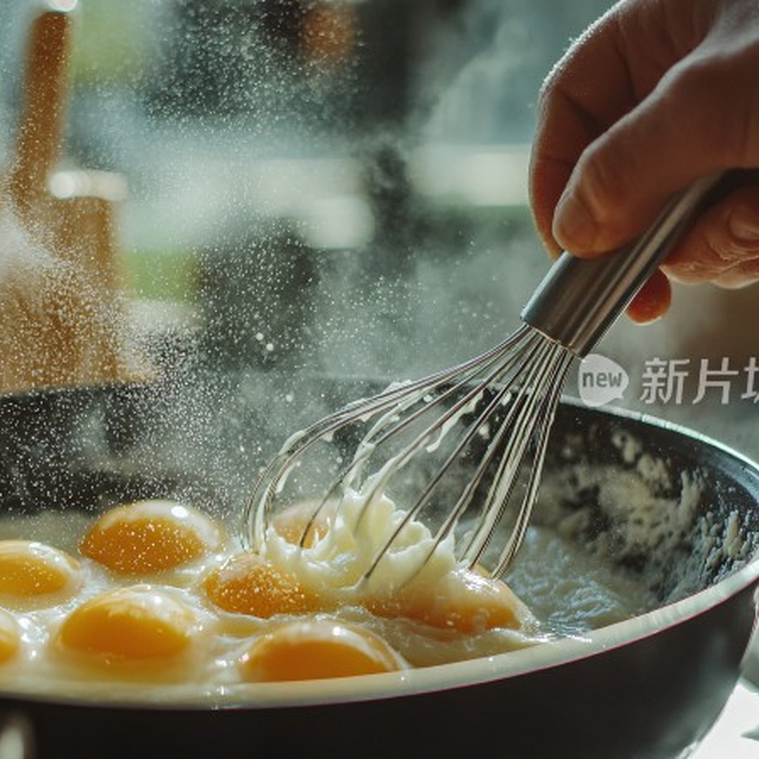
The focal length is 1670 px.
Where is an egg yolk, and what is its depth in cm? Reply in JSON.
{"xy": [315, 653], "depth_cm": 44.0}
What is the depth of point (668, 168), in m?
0.44
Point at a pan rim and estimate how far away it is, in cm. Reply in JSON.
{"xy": [307, 688], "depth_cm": 36.2}
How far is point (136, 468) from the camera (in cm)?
62.3
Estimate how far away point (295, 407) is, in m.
0.62
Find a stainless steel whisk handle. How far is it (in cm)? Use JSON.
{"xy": [607, 278], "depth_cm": 46.4}
